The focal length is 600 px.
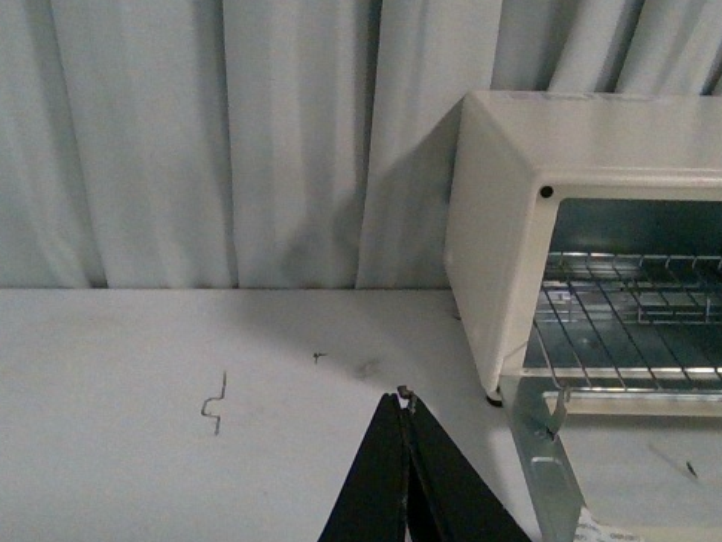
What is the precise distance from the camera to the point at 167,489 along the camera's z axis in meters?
0.397

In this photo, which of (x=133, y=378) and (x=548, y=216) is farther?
(x=133, y=378)

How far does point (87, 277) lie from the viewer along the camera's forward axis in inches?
23.39

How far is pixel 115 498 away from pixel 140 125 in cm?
29.7

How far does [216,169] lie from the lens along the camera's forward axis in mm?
531

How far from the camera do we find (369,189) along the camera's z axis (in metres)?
0.542

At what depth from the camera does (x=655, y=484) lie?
0.410 m

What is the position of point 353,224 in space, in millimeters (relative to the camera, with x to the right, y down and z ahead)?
(-8, -45, 571)

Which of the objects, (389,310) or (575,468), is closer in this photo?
(575,468)

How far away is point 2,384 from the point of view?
47.1 centimetres

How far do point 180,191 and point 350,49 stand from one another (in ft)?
0.649

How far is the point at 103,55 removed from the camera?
1.513 feet

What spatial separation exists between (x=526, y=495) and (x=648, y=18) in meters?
0.386

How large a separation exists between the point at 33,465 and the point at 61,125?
28.0 centimetres

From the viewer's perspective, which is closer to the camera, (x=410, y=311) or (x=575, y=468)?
(x=575, y=468)

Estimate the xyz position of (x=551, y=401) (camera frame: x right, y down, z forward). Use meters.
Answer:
(0.134, 0.092, 0.424)

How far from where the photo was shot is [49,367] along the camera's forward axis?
493 millimetres

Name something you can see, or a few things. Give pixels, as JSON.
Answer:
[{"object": "bent wire", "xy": [206, 407]}, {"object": "oven", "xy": [631, 204]}]
